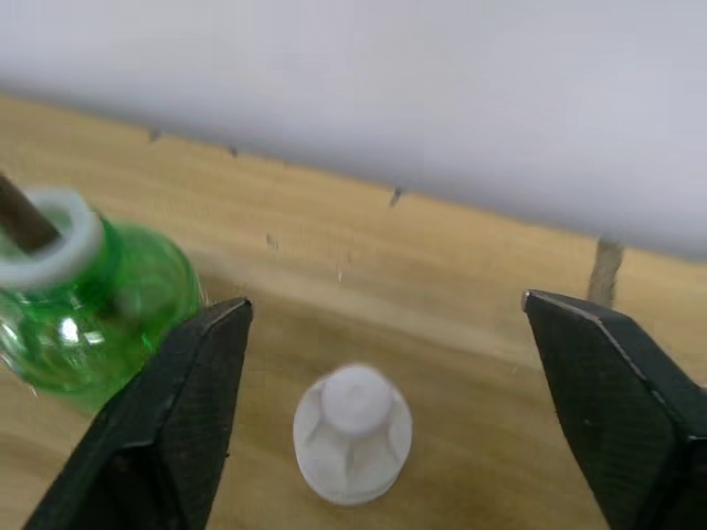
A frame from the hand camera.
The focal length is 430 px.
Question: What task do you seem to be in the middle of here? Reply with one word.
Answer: Grasping

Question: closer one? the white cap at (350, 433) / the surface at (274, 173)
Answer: the white cap at (350, 433)

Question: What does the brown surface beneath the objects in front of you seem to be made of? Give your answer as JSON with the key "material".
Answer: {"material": "wood"}

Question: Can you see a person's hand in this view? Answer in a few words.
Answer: No, no hand visible.

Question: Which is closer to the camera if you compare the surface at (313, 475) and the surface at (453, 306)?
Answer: the surface at (313, 475)

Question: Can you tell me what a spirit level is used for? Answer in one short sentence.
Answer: A spirit level shows whether a surface is level or upright.

